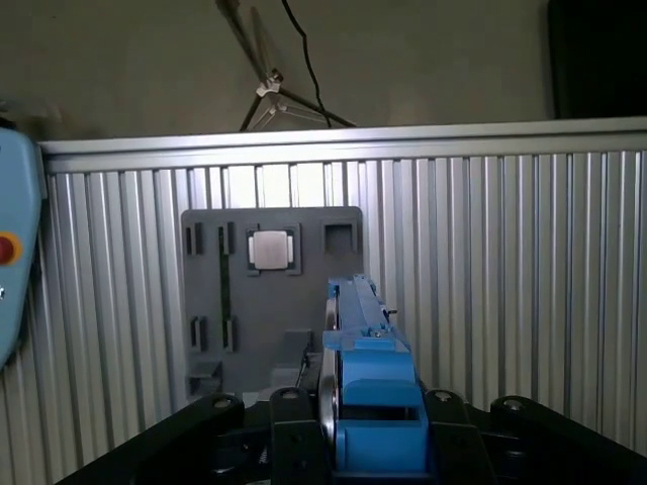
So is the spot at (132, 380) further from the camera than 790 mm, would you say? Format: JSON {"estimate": false}
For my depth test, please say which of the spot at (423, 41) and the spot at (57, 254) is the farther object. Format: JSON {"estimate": "spot at (423, 41)"}
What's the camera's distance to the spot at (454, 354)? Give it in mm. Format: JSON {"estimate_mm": 469}
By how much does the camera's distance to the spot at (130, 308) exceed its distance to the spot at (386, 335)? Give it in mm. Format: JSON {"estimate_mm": 350}
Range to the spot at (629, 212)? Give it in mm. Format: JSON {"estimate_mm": 458}
